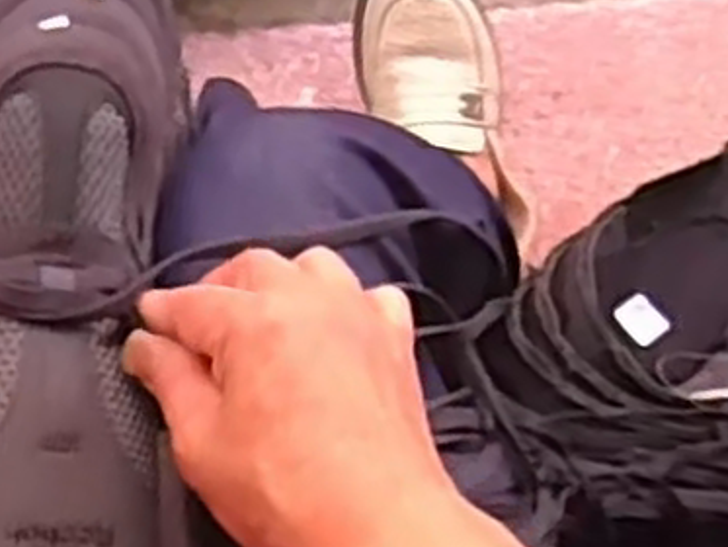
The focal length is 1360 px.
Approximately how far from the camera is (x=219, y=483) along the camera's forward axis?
14.62 inches

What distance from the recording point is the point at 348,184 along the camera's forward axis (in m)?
0.474

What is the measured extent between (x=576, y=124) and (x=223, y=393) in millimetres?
643

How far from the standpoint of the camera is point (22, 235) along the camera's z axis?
0.429m

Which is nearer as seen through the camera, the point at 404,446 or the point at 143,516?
the point at 404,446

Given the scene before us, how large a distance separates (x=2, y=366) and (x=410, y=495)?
0.446 feet

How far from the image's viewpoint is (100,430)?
0.415 meters

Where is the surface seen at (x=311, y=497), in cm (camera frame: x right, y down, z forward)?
(-1.4, 5.8, 35.6)

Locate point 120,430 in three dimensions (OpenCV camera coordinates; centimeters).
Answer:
(-7.6, 4.9, 42.3)

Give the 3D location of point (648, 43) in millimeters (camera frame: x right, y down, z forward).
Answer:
(201, -164, 995)

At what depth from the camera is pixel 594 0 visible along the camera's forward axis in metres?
1.001

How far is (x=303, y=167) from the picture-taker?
471 millimetres

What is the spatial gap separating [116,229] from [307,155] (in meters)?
0.074

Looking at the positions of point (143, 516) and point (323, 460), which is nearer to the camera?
point (323, 460)

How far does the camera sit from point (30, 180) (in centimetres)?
43.0

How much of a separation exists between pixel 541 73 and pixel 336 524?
2.193 ft

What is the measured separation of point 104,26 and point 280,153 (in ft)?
0.247

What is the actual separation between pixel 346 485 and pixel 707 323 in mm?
565

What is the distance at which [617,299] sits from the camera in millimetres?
887

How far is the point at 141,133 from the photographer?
0.453 metres
